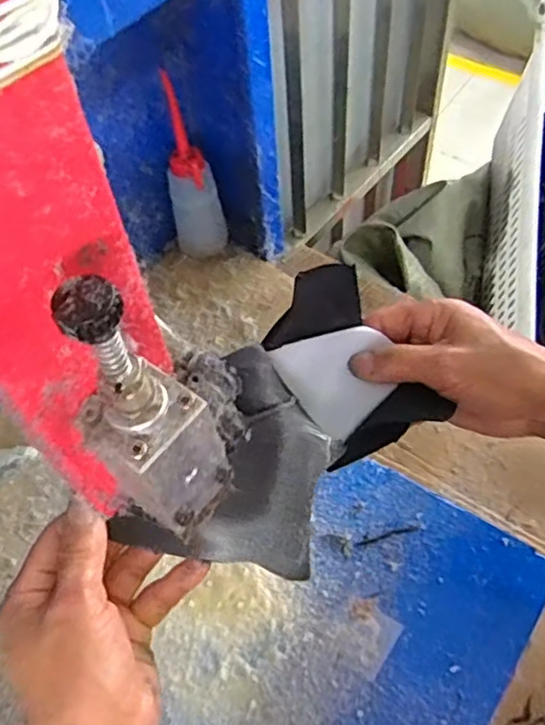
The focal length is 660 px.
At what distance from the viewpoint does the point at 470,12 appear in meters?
1.912

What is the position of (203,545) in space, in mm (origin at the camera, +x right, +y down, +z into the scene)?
(-36, 96, 339)

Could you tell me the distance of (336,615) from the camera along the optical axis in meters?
0.484

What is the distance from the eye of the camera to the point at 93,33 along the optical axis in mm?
389

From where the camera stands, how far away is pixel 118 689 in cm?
28.4

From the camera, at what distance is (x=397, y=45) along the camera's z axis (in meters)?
1.007

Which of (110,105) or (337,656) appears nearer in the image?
(337,656)

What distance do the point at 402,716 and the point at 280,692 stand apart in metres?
0.085

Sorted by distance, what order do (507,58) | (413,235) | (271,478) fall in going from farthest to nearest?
1. (507,58)
2. (413,235)
3. (271,478)

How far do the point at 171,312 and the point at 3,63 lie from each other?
51.4 cm

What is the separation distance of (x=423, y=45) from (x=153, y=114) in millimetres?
636

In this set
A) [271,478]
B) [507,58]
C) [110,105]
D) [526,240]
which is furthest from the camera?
[507,58]

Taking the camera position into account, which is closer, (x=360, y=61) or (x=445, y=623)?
(x=445, y=623)

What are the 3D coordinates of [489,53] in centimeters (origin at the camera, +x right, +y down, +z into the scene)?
(63.1, -89.6, 196.4)

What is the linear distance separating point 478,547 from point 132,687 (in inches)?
12.07

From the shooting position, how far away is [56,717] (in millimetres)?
275

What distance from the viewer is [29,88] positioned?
158 mm

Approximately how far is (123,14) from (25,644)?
355 millimetres

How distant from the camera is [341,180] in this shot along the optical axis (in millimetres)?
1034

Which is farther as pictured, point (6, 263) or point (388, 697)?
point (388, 697)

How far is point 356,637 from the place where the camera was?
0.474 metres

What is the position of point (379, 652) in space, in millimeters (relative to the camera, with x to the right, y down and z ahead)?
(77, 209, 466)

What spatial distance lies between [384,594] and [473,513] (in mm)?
102
